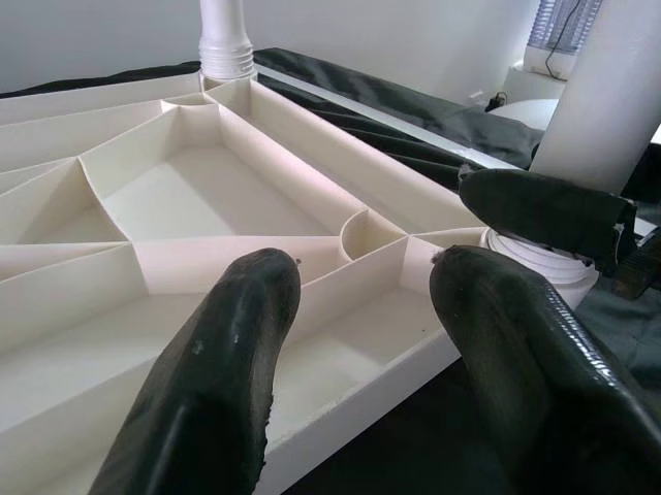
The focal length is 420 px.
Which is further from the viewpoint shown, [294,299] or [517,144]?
[517,144]

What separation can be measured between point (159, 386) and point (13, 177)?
0.228 metres

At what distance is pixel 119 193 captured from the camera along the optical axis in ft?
0.840

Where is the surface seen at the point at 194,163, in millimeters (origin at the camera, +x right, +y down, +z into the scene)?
(-97, -60, 291)

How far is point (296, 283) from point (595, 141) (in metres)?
0.135

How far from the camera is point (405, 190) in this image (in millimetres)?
257

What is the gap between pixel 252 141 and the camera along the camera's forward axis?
295mm

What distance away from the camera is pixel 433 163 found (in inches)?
13.37

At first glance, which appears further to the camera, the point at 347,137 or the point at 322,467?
the point at 347,137

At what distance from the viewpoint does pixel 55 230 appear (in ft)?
0.690

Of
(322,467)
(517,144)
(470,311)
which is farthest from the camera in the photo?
(517,144)

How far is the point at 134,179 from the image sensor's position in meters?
0.267

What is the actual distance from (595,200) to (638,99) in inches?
1.56

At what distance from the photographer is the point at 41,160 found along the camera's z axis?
0.819 feet

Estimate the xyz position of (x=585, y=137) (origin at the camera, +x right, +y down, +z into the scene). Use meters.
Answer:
(0.097, -0.043, 0.162)

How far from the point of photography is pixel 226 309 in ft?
0.220

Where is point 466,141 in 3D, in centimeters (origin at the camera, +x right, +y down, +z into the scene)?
(12.2, -9.9, 38.6)

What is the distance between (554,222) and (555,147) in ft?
0.109

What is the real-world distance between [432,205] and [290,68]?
339 millimetres

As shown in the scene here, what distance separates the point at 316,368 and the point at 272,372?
0.098 m

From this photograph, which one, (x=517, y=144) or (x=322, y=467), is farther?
(x=517, y=144)

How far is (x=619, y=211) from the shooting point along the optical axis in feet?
0.486

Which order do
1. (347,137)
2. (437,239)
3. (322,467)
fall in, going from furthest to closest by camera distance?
1. (347,137)
2. (437,239)
3. (322,467)
